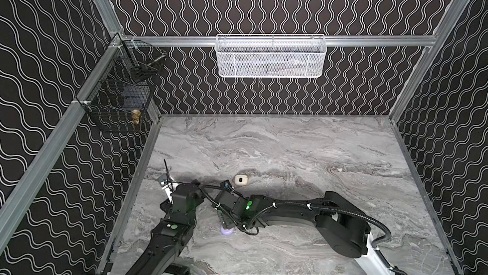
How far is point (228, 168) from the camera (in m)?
1.040
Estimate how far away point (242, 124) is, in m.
1.199
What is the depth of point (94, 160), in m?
0.813
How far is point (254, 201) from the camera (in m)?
0.675
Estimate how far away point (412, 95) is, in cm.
111.8
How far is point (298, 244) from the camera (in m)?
0.857
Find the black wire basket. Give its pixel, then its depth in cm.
(118, 93), 95.2 cm
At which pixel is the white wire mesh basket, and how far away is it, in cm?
(291, 58), 96.7 cm
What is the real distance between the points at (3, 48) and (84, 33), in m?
0.295
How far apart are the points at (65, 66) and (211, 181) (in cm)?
59.0
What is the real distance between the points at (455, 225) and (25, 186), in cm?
125.1
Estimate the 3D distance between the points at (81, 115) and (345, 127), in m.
1.029
